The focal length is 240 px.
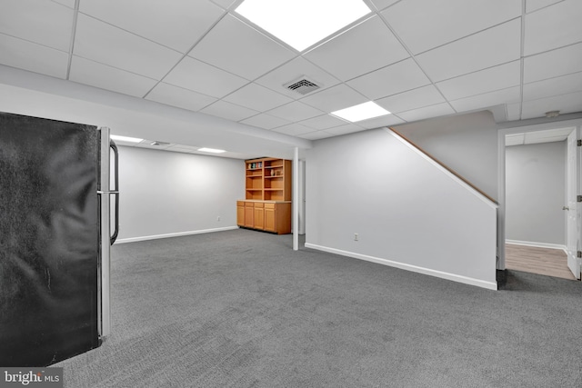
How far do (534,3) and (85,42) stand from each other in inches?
121

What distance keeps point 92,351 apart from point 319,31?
116 inches

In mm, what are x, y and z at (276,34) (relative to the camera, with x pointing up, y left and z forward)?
(1178, 104, 1772)

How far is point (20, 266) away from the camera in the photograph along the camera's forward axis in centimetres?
160

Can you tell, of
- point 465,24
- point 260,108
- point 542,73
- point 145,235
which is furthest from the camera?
point 145,235

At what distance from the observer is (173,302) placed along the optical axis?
8.91 ft

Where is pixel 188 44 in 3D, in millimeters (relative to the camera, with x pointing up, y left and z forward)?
(1178, 803, 1890)

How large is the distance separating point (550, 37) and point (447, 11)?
929mm

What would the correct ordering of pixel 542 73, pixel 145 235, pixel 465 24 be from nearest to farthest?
pixel 465 24 → pixel 542 73 → pixel 145 235

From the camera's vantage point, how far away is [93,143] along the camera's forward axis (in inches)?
74.5

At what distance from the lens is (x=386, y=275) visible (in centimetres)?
361

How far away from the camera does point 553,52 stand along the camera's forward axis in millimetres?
1939

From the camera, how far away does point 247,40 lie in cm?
184

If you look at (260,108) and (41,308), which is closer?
(41,308)

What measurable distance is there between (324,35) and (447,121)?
142 inches

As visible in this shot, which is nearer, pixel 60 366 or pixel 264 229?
pixel 60 366

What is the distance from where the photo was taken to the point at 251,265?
13.4 ft

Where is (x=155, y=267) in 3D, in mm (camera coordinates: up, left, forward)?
(-1221, 2239, 3992)

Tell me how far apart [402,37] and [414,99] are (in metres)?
1.34

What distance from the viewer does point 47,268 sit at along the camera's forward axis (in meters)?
1.69

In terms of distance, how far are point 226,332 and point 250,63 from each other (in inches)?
94.4

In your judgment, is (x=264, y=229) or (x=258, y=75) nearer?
(x=258, y=75)

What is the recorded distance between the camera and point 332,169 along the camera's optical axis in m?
4.95
